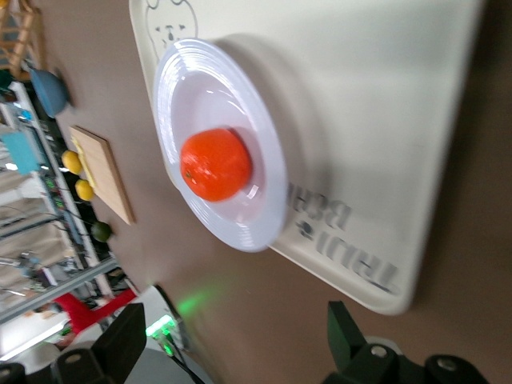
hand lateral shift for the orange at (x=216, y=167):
left 28 millimeters
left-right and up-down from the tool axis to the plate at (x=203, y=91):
left 45 millimeters, up 147 millimeters
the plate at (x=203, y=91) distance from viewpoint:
327 millimeters
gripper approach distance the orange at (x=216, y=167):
147 millimeters
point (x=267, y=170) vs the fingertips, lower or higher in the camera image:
higher
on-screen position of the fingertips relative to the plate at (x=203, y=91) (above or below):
below
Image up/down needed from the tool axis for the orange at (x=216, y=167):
up
